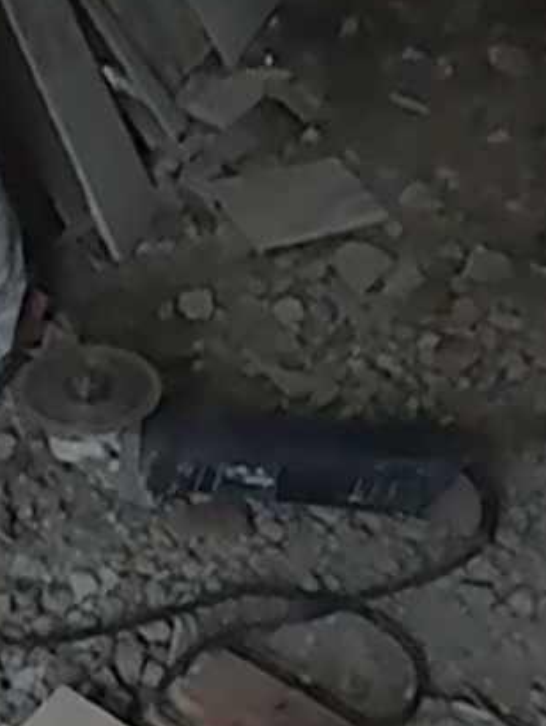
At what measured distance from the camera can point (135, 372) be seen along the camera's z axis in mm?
958

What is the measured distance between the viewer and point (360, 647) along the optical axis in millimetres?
885

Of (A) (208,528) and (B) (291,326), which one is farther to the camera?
(B) (291,326)

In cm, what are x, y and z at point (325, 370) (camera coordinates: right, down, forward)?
(4.2, 0.8, 110.5)

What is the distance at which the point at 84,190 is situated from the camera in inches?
47.79

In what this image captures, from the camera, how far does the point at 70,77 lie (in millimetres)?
1194

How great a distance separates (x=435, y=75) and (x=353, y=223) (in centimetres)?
30.1

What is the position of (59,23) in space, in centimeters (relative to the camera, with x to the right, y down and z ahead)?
(-18.6, -29.0, 119.5)

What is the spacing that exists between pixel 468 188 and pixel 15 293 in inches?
17.88

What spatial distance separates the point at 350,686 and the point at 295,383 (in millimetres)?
297

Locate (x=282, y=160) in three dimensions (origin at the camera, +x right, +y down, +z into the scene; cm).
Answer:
(0.7, -18.8, 131.2)

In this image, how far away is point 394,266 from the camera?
120.6 centimetres

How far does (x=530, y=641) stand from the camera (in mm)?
898

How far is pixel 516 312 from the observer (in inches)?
45.45

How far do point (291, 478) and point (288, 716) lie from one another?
0.671 ft

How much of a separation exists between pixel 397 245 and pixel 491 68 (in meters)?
0.288

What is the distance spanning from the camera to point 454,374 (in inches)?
43.26

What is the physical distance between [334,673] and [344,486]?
150 mm

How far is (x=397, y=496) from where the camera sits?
96.4 centimetres
